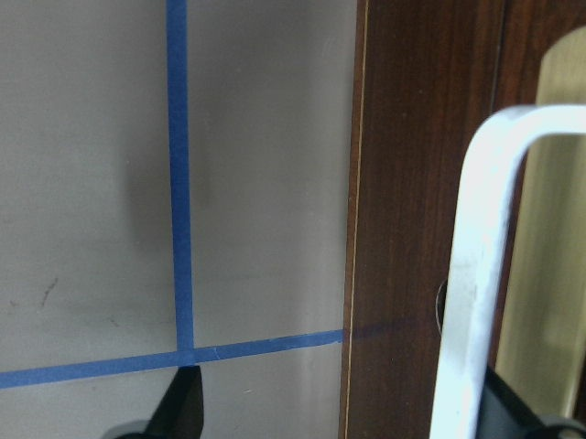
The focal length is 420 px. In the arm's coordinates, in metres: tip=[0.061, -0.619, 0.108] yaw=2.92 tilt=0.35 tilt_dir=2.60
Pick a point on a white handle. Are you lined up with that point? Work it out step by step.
White handle: pixel (499, 145)
Going straight down, the gripper lands at: (257, 276)
Gap right in the picture ≈ 0.032 m
Gap up in the picture ≈ 0.085 m
Picture right, in the arm's axes = (cos(yaw), sin(yaw)) = (cos(2.92), sin(2.92)) = (-0.976, 0.220)
Picture up, in the arm's axes = (-sin(yaw), cos(yaw)) = (-0.220, -0.976)
Move = gap right × picture right + gap up × picture up = 0.032 × (-0.976, 0.220) + 0.085 × (-0.220, -0.976) = (-0.050, -0.076) m
New position = tip + move = (0.061, -0.619) + (-0.050, -0.076) = (0.011, -0.695) m
Distance to move = √((-0.050)² + (-0.076)²) = 0.091 m
Lined up (within 0.02 m)? 0.091 ≥ 0.02, so no
